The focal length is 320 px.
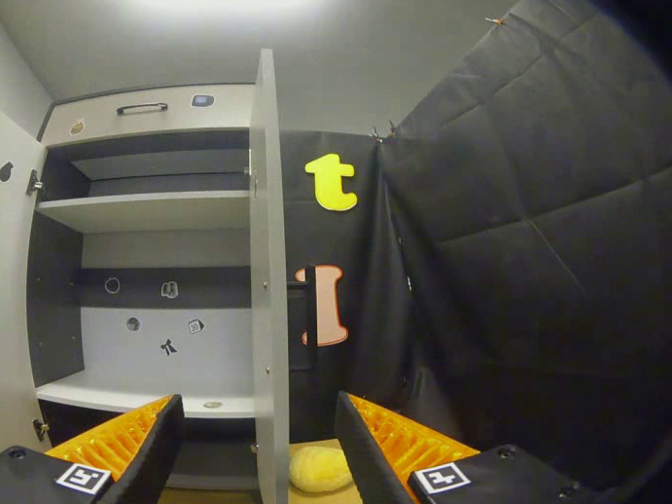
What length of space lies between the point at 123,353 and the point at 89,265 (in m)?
0.288

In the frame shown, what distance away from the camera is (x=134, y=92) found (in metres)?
0.533

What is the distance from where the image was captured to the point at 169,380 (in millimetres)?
645

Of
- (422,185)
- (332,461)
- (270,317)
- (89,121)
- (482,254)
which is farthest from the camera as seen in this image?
(422,185)

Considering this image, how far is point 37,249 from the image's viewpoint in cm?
42.7

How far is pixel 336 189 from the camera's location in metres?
1.280

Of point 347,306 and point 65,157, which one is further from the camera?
point 347,306

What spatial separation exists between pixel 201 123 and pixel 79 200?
30.7 centimetres

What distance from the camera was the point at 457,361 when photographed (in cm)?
87.9

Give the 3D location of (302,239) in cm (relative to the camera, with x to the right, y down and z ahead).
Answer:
(-12.2, -5.2, 117.0)

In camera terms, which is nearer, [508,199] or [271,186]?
[271,186]

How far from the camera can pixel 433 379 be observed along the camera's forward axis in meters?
1.015

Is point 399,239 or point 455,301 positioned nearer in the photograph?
point 455,301

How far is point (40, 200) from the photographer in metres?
0.423

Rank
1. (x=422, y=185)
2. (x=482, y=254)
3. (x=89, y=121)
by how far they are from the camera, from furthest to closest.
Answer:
(x=422, y=185), (x=482, y=254), (x=89, y=121)

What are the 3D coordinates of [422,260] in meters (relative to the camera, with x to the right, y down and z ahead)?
(0.305, 0.029, 1.072)

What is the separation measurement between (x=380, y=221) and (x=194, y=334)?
0.866 meters

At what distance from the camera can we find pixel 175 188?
0.745 m

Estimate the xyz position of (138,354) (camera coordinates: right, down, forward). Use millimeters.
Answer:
(-490, 299, 641)

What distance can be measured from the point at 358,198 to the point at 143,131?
914mm

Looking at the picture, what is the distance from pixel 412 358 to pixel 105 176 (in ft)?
4.052

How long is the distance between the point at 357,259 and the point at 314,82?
0.914 m

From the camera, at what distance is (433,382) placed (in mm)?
1008
